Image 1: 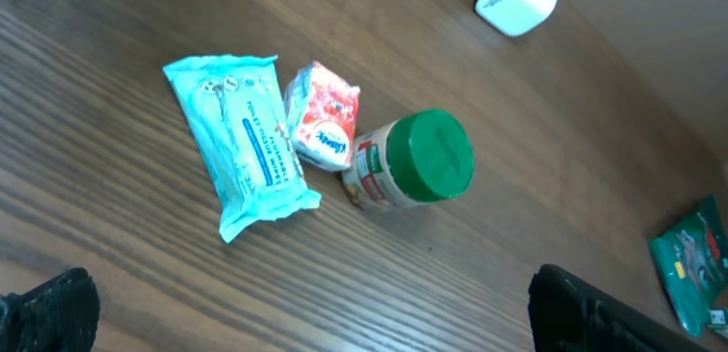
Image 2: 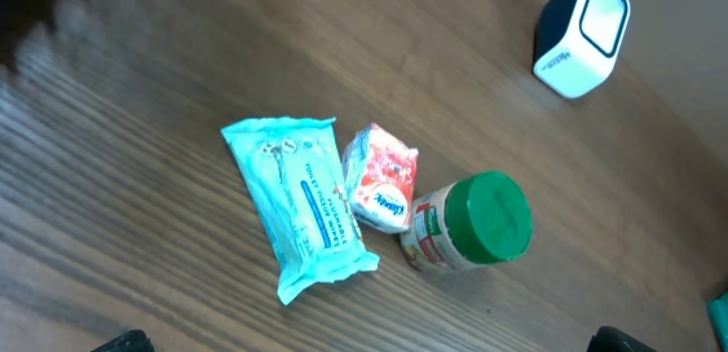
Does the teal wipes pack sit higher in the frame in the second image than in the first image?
no
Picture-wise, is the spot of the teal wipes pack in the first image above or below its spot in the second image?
above
